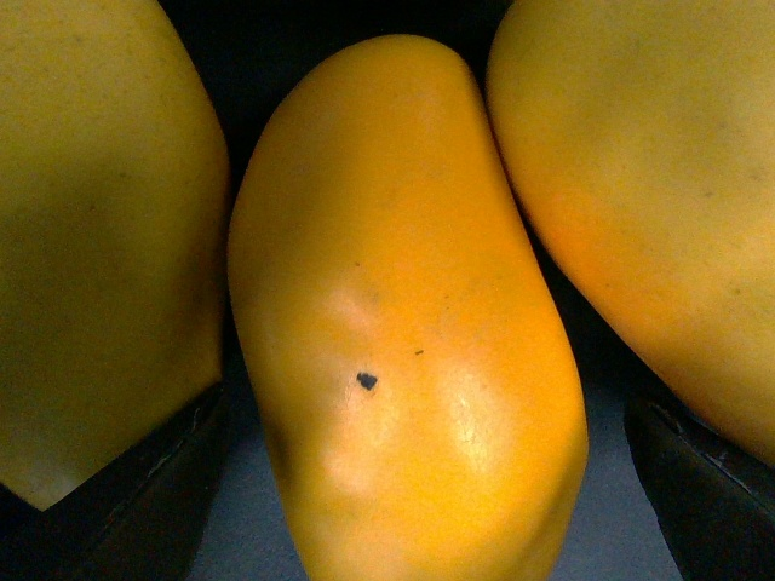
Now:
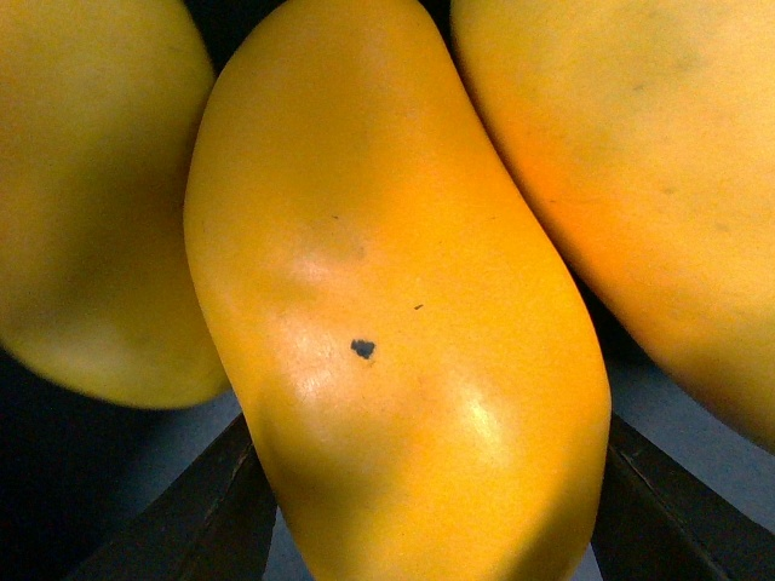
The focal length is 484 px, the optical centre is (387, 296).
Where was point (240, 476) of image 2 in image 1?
on the gripper
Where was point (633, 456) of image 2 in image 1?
on the gripper
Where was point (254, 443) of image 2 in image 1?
on the gripper
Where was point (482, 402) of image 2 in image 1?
moved
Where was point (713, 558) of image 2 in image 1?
on the gripper
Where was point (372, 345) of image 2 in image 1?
moved
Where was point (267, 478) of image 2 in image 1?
on the gripper
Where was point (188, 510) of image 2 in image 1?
on the gripper
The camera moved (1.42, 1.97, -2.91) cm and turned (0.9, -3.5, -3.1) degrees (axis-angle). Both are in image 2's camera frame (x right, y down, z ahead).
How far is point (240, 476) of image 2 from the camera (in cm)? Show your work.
In image 1: it moves with the camera, so can't triangulate
Estimated depth: about 7.1 cm
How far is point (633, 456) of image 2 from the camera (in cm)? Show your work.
In image 1: it moves with the camera, so can't triangulate
Estimated depth: about 7.7 cm
